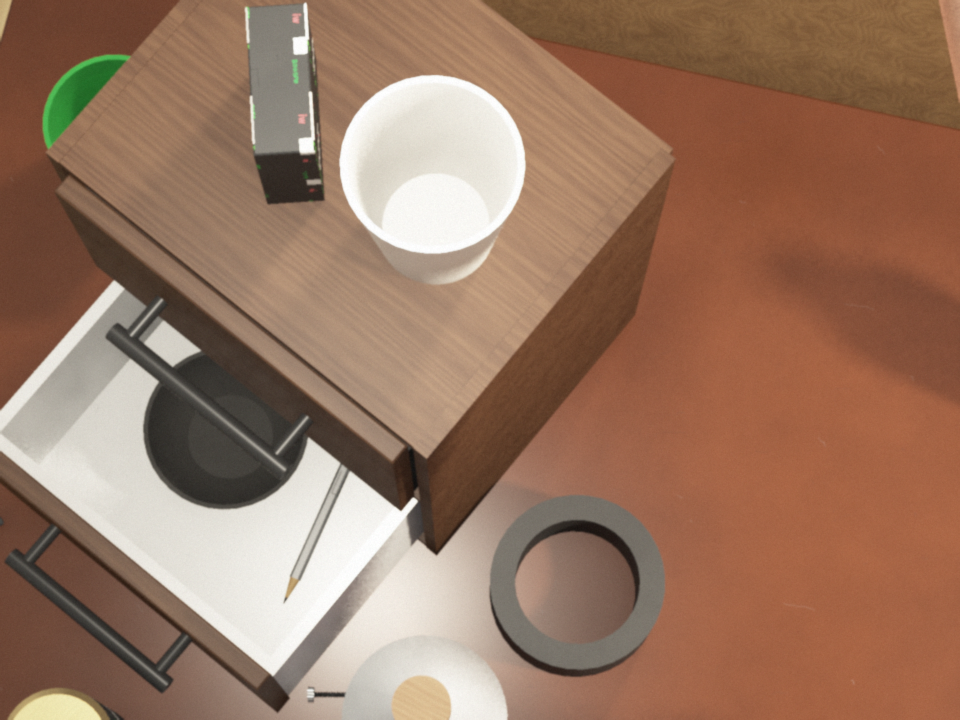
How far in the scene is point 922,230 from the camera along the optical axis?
1.67m

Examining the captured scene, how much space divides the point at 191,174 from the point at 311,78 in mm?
102

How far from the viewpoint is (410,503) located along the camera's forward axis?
4.905 feet

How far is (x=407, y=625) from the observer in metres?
1.61

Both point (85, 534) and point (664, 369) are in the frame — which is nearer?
point (85, 534)

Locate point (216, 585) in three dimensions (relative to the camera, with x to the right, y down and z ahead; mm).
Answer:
(-164, 140, 1609)

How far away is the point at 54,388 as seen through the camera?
1539 mm

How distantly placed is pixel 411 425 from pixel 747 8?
38.64 inches

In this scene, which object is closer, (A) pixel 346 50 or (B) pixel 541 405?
(A) pixel 346 50

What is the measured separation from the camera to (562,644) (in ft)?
5.13

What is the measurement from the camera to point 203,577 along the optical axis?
1.61 meters

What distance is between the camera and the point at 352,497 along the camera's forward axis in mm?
1621

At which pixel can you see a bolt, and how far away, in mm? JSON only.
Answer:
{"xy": [323, 694], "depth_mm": 1600}

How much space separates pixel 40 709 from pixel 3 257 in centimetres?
32.8

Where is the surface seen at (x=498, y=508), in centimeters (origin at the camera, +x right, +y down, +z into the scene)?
(1.2, 9.4, 163.1)

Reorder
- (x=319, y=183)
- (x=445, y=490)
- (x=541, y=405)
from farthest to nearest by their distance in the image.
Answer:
(x=541, y=405) > (x=445, y=490) > (x=319, y=183)

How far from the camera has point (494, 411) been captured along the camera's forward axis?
4.557 ft

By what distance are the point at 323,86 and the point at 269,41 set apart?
8.9cm

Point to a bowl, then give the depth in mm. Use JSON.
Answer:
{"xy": [206, 451], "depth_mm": 1623}
